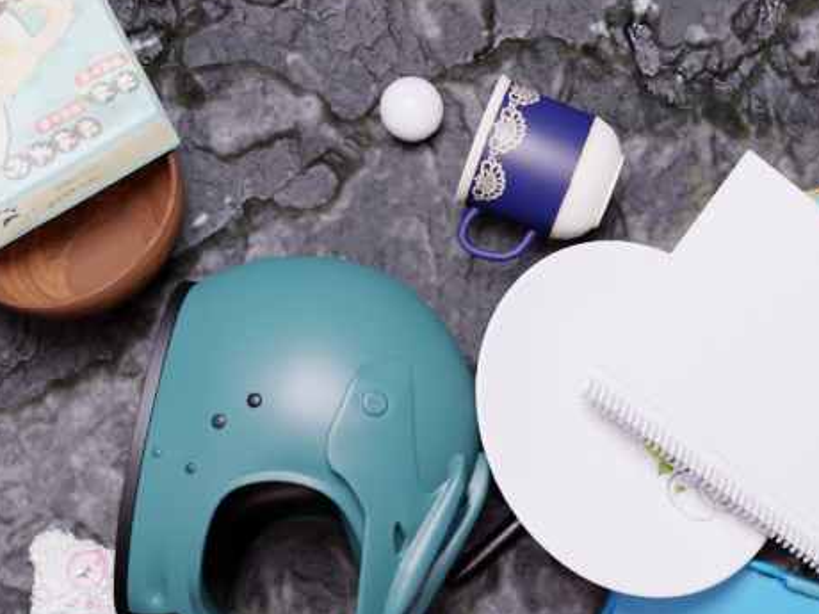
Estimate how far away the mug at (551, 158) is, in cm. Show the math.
Edge pixels: (557, 99), (489, 261)
Physical size ≈ 11.1 cm
Apparent size = √((557 − 489)² + (261 − 99)²) = 176 px
Focal length ≈ 1630 px
Depth = focal length × physical size ÷ apparent size = 1630 × 11.1 ÷ 176 = 102.8 cm
